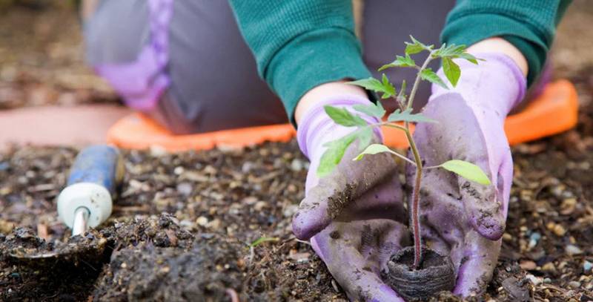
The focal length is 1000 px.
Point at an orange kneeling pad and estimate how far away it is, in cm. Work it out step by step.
Pixel: (518, 128)
Endpoints: (110, 139), (577, 110)
Span in the image = sqrt((577 - 110)^2 + (139 - 110)^2) = 468 px
Physical span ≈ 56.4 cm
Depth = focal length * physical span / span in the image = 1000 * 56.4 / 468 = 120.5 cm
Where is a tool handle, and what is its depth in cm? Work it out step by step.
Pixel: (90, 188)
Endpoints: (73, 234), (109, 146)
Span in the image = sqrt((109 - 73)^2 + (234 - 146)^2) = 95 px
Physical span ≈ 8.6 cm
Depth = focal length * physical span / span in the image = 1000 * 8.6 / 95 = 90.5 cm
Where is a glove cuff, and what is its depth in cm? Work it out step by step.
Pixel: (488, 82)
Endpoints: (433, 84), (526, 86)
Span in the image = sqrt((526 - 433)^2 + (86 - 84)^2) = 93 px
Physical span ≈ 8.1 cm
Depth = focal length * physical span / span in the image = 1000 * 8.1 / 93 = 87.1 cm
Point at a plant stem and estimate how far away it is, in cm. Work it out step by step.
Pixel: (419, 171)
Endpoints: (416, 268), (431, 51)
Span in the image = sqrt((431 - 416)^2 + (268 - 51)^2) = 218 px
Physical span ≈ 16.0 cm
Depth = focal length * physical span / span in the image = 1000 * 16.0 / 218 = 73.4 cm
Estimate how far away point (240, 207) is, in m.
0.98
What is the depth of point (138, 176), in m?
1.08
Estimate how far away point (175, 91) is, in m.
1.22
